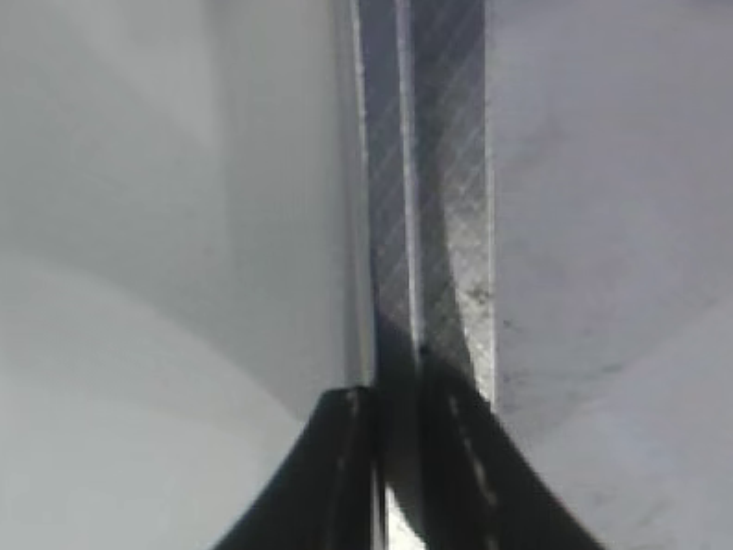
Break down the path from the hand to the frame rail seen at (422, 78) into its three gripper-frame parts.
Travel 0.2 cm right, 5.0 cm up and 0.3 cm forward.

